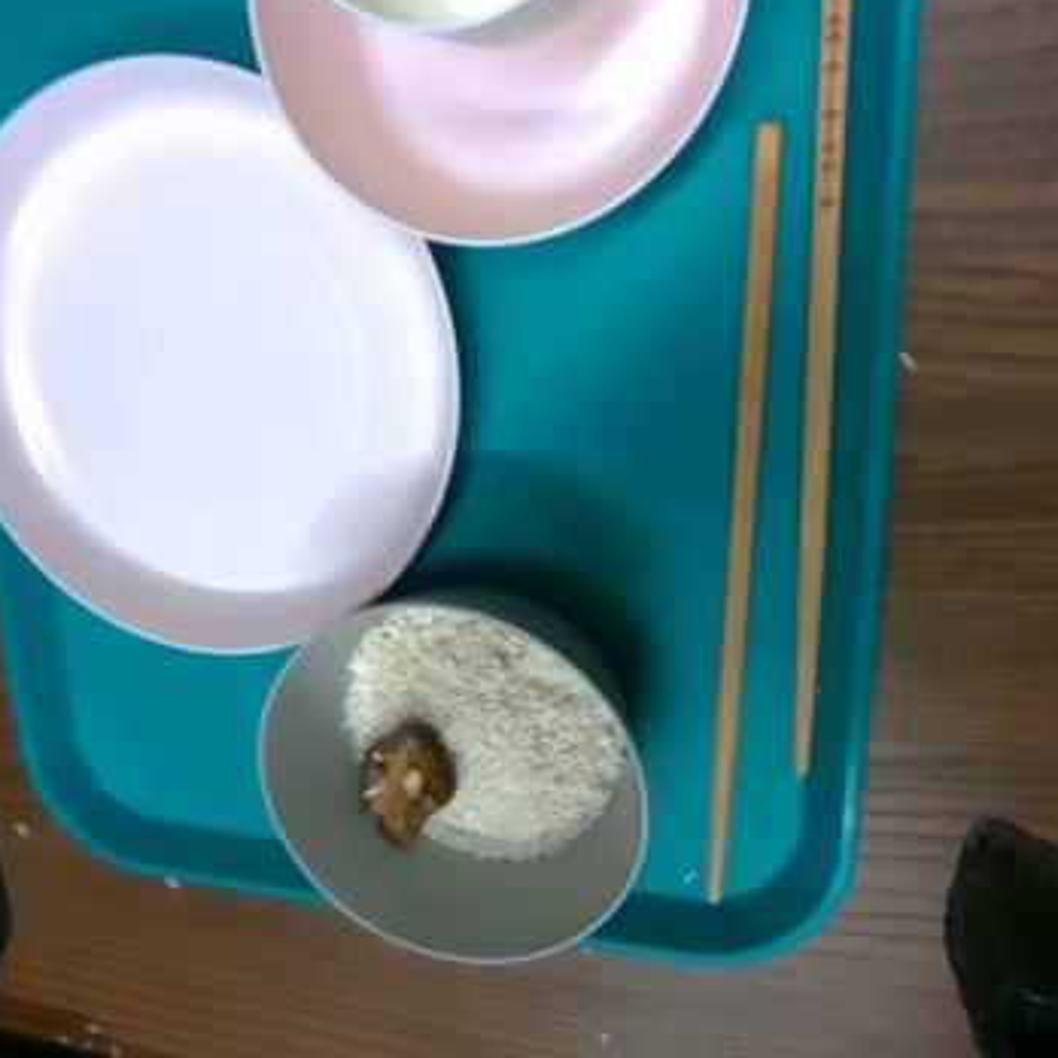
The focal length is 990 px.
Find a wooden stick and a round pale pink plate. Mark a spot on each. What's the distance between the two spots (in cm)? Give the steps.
Wooden stick: pixel (767, 165), depth ≈ 25.9 cm
Round pale pink plate: pixel (490, 135), depth ≈ 27.2 cm
Difference in the image plane ≈ 7.4 cm
Depth difference = 27.2 - 25.9 = 1.3 cm
Total distance = √(difference in the image plane² + depth difference²) = √(7.4² + 1.3²) = 7.5 cm
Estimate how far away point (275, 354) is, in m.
0.31
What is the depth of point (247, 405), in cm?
32.2
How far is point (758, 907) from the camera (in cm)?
31.9
